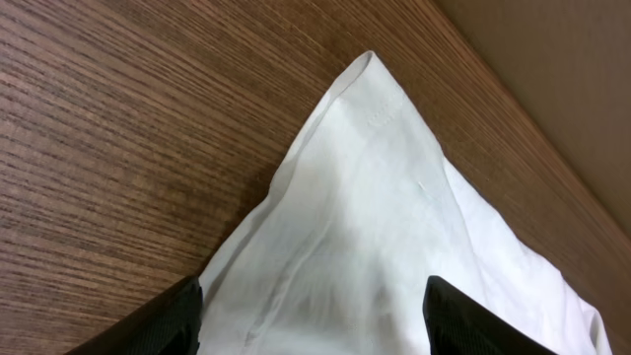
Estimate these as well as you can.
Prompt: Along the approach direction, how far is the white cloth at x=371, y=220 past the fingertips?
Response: approx. 5.9 centimeters

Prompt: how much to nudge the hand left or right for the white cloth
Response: right 2.7 centimeters

